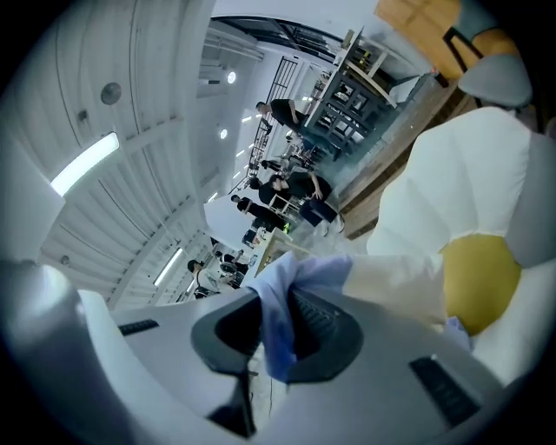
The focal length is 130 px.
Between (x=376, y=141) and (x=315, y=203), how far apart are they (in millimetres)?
829

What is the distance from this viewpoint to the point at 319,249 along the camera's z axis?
155.7 centimetres

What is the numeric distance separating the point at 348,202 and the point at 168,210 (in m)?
2.74

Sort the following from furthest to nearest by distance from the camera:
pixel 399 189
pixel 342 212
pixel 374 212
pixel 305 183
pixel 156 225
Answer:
pixel 156 225
pixel 305 183
pixel 342 212
pixel 374 212
pixel 399 189

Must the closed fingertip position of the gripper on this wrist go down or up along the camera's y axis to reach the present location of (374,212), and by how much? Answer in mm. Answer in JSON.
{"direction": "up", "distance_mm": 110}

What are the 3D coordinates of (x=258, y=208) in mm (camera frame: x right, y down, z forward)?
(-414, -244, 2628)

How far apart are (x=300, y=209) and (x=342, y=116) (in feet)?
3.87

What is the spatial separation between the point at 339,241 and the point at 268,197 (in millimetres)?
1256

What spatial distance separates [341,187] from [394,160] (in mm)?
652

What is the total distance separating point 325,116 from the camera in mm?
1358

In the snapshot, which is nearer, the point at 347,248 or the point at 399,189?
the point at 399,189

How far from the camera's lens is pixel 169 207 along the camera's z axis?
75.85 inches

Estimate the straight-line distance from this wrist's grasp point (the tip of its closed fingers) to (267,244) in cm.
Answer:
128.3

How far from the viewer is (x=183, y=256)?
286.4cm

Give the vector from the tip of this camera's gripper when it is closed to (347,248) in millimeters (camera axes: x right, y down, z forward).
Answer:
(621, 196, 964)

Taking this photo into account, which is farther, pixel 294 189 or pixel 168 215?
pixel 168 215

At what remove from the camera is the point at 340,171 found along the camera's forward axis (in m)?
1.46

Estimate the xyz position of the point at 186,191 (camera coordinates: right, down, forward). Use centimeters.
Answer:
(-177.3, -54.7, 217.7)

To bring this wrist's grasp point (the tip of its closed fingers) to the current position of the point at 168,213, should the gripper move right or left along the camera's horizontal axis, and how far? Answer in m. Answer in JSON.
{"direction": "left", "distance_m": 1.994}

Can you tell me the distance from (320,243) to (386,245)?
1238mm

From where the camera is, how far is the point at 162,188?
1.57 metres

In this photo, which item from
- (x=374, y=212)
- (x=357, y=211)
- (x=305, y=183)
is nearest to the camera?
(x=374, y=212)

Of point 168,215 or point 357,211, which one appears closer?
point 357,211

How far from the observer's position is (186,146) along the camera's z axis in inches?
56.71

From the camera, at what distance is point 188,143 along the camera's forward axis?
4.709 ft

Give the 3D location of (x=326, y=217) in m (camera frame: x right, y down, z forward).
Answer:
(0.488, -0.025, 1.301)

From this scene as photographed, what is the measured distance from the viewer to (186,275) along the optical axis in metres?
3.26
